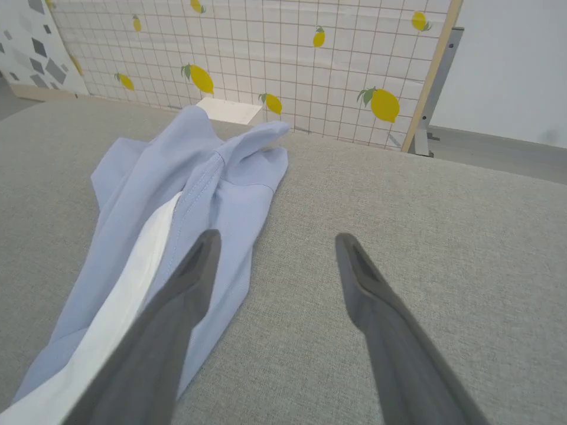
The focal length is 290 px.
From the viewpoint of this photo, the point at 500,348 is 216 mm away.
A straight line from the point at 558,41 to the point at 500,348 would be 952 mm long.
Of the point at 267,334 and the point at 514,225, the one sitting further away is the point at 514,225.
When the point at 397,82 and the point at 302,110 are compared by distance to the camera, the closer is the point at 397,82.
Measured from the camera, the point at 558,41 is 758 mm away.
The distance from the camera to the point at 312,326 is 223 mm.
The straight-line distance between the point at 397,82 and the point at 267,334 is 776 mm.
